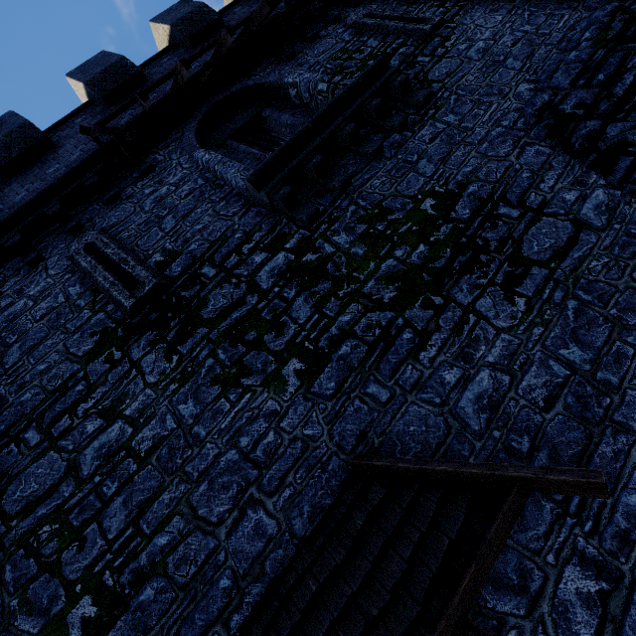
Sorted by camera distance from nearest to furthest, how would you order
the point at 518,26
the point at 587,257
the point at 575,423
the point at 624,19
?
1. the point at 575,423
2. the point at 587,257
3. the point at 624,19
4. the point at 518,26

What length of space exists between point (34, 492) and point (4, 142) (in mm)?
8140

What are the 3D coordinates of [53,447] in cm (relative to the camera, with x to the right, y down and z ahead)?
(-375, 184, 451)

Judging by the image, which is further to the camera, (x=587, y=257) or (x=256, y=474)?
(x=587, y=257)

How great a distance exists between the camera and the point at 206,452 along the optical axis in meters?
4.07

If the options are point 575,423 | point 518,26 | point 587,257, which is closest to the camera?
point 575,423

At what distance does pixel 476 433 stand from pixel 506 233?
3.01 m

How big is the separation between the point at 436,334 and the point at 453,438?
1.31 metres

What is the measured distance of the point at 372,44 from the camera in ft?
26.7

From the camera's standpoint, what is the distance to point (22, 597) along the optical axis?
12.1 ft

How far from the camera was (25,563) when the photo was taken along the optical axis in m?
3.85

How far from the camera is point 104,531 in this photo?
12.6ft

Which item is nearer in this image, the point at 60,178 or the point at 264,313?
the point at 264,313

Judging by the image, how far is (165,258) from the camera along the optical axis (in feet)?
19.3

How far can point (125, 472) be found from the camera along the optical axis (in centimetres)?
414

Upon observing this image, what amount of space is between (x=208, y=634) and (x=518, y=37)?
11.6m

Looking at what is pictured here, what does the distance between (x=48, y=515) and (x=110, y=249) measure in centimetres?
434

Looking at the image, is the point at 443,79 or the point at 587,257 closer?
the point at 587,257

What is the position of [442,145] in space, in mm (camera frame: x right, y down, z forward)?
(2313, -3198, 5898)

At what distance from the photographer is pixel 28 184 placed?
7305mm

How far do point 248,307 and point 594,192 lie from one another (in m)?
5.54

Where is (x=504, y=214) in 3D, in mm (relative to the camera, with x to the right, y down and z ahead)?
(2884, -1607, 4922)

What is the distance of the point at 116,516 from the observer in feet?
12.8
